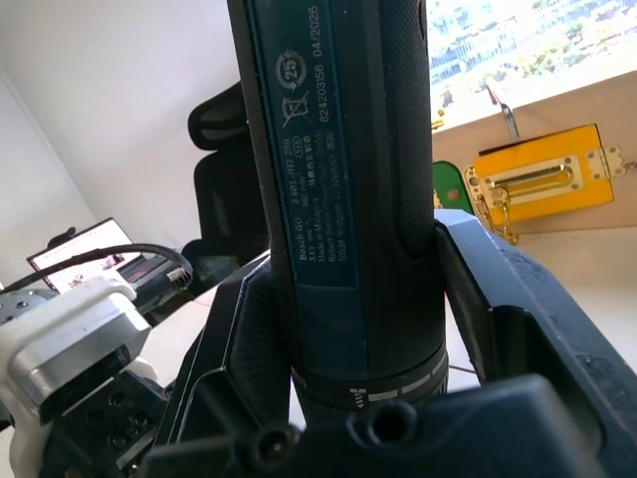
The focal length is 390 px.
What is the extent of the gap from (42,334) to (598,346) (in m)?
0.148

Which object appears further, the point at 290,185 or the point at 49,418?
the point at 49,418

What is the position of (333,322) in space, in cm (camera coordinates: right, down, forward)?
(0.3, 1.7, 7.6)

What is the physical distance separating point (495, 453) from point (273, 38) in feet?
0.211

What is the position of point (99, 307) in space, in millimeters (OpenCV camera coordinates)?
(-77, 25, 136)

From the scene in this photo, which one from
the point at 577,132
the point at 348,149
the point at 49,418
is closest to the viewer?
the point at 348,149

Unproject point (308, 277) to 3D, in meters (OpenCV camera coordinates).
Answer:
(-0.002, 0.008, 0.074)

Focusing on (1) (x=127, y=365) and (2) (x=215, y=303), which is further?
(1) (x=127, y=365)

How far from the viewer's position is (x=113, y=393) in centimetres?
15.4

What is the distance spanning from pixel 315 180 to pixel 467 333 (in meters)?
0.038

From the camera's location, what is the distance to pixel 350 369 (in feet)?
0.260

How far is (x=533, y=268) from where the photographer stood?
0.211ft

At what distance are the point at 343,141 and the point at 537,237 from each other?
380 mm

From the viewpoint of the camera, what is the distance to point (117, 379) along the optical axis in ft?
0.515

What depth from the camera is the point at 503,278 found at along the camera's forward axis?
61mm

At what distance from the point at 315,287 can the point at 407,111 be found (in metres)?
0.036

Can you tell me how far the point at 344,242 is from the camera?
0.228 feet

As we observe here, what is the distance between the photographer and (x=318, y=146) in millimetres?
65

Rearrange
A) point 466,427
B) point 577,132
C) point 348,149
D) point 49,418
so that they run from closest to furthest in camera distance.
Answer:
1. point 466,427
2. point 348,149
3. point 49,418
4. point 577,132

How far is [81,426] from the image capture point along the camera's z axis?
144 millimetres

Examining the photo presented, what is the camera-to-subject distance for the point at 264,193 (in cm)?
7.4

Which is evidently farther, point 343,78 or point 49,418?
point 49,418
